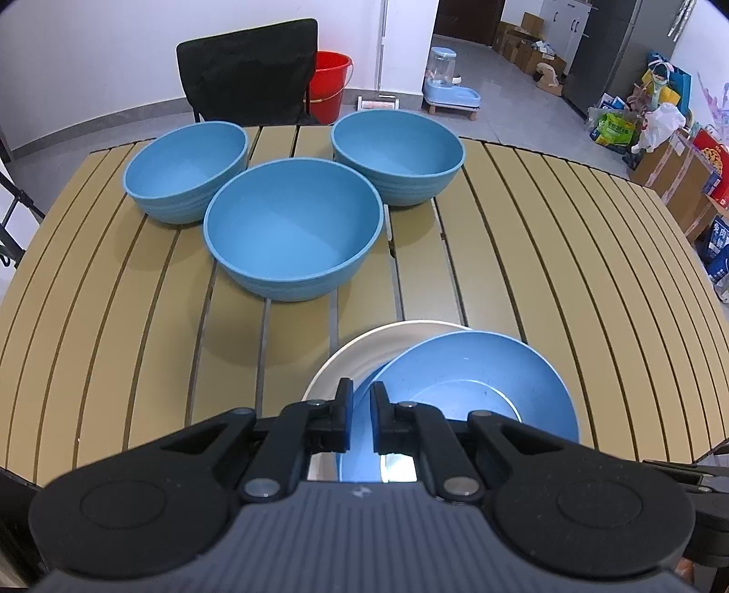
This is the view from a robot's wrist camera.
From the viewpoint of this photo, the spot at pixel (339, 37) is 118.3 centimeters away.
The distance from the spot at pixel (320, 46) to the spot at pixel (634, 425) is 169.2 centimeters.
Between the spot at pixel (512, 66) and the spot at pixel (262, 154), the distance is 329.6 centimeters.
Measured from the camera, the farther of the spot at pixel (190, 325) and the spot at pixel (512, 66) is the spot at pixel (512, 66).
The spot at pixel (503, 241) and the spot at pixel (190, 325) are 34.2 centimeters apart.
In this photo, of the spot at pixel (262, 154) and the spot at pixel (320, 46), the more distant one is the spot at pixel (320, 46).
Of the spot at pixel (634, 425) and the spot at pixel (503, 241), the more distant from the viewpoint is the spot at pixel (503, 241).
